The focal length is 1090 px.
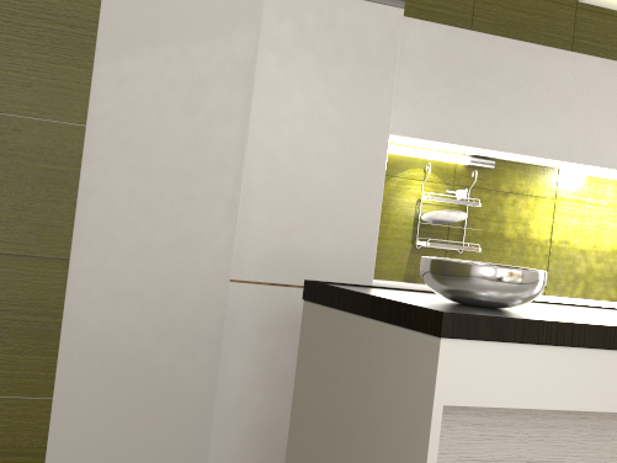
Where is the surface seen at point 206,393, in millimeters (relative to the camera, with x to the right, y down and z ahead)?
(-331, 523, 3546)

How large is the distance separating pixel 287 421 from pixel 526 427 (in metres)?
1.17

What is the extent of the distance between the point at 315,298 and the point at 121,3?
1174 mm

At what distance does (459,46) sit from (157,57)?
4.06ft

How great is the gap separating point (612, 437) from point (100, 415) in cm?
153

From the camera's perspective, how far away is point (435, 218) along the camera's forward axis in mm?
4326

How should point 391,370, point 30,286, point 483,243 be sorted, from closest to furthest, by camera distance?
point 391,370, point 30,286, point 483,243

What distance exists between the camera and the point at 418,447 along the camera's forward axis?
2359 mm

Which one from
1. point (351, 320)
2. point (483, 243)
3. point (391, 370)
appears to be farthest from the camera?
point (483, 243)

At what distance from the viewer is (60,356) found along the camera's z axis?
3326mm

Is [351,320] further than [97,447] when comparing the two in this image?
No

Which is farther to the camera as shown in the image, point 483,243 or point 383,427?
point 483,243

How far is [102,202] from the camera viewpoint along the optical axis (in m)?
3.35

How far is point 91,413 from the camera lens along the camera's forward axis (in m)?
3.38

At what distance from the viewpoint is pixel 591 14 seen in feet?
15.5

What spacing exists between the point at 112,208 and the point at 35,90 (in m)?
0.43

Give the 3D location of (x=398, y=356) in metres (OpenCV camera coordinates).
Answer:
(0.20, 0.28, 2.46)

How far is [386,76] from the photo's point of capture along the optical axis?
148 inches

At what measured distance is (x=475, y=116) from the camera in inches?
162

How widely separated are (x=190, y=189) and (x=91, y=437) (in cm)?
83

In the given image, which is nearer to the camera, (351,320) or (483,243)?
(351,320)

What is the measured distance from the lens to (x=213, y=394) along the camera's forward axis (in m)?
3.56

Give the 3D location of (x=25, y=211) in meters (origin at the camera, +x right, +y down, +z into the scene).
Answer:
(-0.85, -0.06, 3.24)
